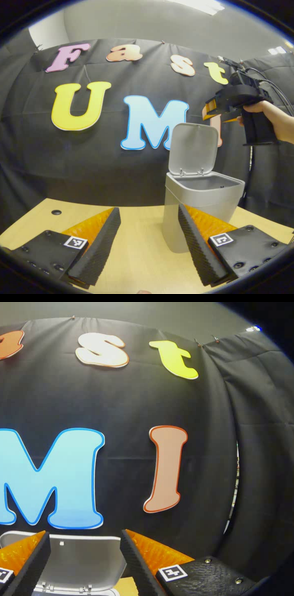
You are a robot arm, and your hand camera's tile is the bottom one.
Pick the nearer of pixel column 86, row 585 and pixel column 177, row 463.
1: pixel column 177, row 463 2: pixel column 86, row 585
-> 2
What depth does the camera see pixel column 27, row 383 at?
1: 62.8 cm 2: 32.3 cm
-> 2
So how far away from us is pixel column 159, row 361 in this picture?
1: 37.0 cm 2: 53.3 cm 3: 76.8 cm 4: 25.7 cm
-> 2
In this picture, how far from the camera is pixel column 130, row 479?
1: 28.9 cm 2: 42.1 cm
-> 2
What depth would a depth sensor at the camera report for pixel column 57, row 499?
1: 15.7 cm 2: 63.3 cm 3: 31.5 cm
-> 3
